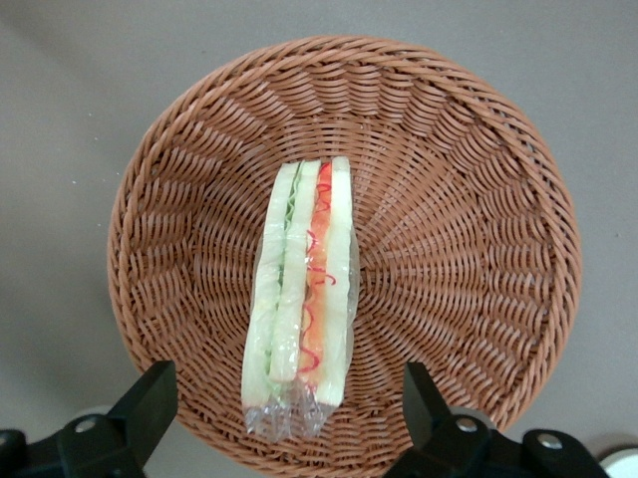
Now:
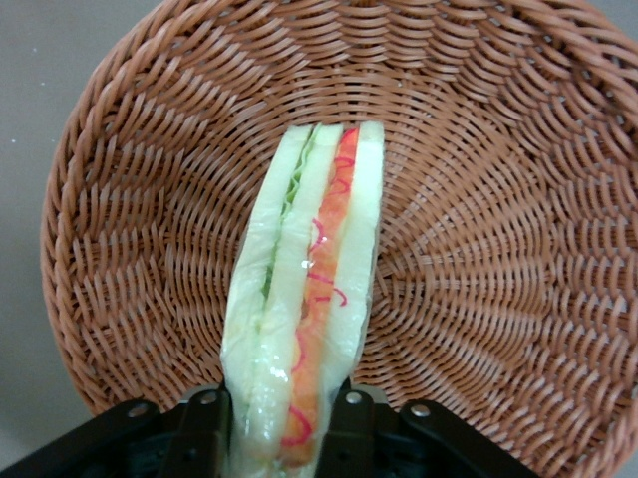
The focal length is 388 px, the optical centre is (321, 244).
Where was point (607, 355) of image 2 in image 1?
[524, 316]
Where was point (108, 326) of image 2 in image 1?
[155, 317]
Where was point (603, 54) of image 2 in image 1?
[493, 109]
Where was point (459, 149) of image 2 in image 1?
[407, 172]
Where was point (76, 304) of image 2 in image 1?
[133, 301]
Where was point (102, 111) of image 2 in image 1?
[150, 162]
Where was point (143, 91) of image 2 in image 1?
[177, 145]
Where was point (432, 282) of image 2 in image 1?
[395, 271]
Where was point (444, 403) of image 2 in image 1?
[414, 363]
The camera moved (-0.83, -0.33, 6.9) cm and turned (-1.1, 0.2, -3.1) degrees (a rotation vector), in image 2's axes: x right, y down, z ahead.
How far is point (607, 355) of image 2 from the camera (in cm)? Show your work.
Match in image 1: (524, 316)
Lens distortion: small
Without the rotation = (524, 316) rotated by (1.1, -0.2, 3.1) degrees = (518, 319)
Disparity in x = 518 - 607 = -89 px
Pixels from centre = 518 - 321 = 197 px
Depth = (focal length * move right - pixels from centre * move ahead) / disparity = (388 * (-0.83) - 197 * 6.9) / (-89) = (-322.04 - 1359.3) / (-89) = -1681.34 / (-89) = 18.9 cm
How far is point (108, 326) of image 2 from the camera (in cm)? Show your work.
Match in image 1: (155, 317)
Lens distortion: small
Without the rotation = (155, 317) rotated by (1.1, -0.2, 3.1) degrees = (150, 300)
Disparity in x = 150 - 108 = 42 px
Pixels from centre = 150 - 321 = -171 px
Depth = (focal length * move right - pixels from centre * move ahead) / disparity = (388 * (-0.83) - (-171) * 6.9) / 42 = (-322.04 - (-1179.9)) / 42 = 857.86 / 42 = 20.4 cm
